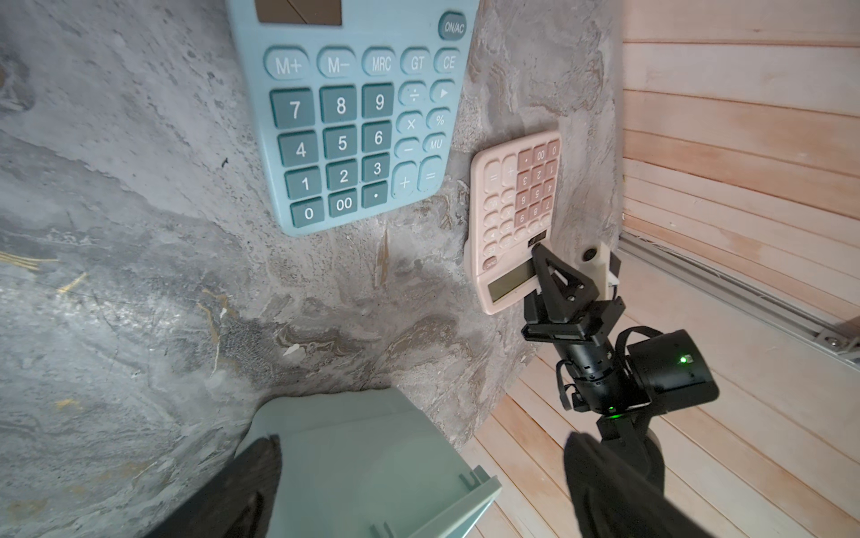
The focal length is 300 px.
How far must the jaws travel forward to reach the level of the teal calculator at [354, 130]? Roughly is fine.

11 centimeters

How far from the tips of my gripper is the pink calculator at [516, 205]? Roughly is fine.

24 centimeters

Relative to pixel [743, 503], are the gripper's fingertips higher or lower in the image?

higher

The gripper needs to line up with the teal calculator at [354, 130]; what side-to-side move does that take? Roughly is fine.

4 centimeters to the left

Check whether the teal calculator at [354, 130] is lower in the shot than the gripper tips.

no

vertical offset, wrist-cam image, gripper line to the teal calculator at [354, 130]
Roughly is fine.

8 centimeters up

